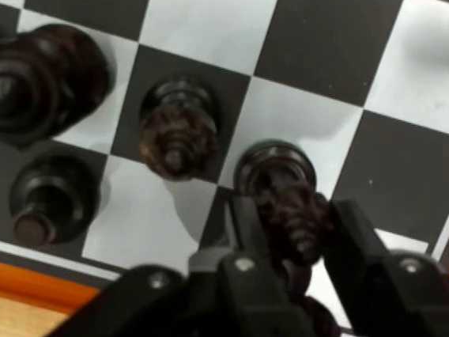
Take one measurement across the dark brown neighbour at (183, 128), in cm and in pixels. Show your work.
Actual size ≈ 2.1 cm
Endpoints: (138, 126), (219, 130)
Apparent size = √((219 − 138)² + (130 − 126)²) = 81 px
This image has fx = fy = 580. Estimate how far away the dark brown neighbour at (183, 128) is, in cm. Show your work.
Distance = focal length × actual size ÷ apparent size = 580 × 2.1 ÷ 81 = 15.0 cm
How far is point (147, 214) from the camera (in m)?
0.21
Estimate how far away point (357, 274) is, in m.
0.14
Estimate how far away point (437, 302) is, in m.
0.11
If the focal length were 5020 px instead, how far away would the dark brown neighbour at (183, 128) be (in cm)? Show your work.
Distance = focal length × actual size ÷ apparent size = 5020 × 2.1 ÷ 81 = 130.1 cm
